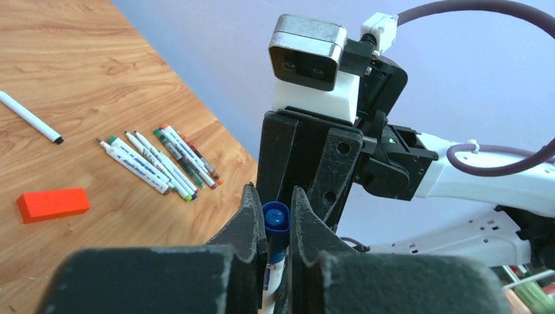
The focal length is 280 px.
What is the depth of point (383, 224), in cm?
74.5
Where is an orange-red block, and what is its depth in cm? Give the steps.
Pixel: (45, 205)
Endpoints: (51, 191), (56, 218)
Span in the image = √((56 - 51)² + (218 - 191)²) = 27 px
Physical span ≈ 2.6 cm
Depth = focal length · physical span / span in the image = 280 · 2.6 / 27 = 27.0 cm
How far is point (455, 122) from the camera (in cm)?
59.9
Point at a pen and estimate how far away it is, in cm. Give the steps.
Pixel: (114, 152)
Endpoints: (97, 138), (168, 193)
Span in the image = √((168 - 97)² + (193 - 138)²) = 90 px
Physical span ≈ 11.2 cm
Depth = focal length · physical span / span in the image = 280 · 11.2 / 90 = 34.8 cm
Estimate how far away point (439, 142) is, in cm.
31.1
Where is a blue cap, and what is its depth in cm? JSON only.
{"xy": [274, 209], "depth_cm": 11.2}
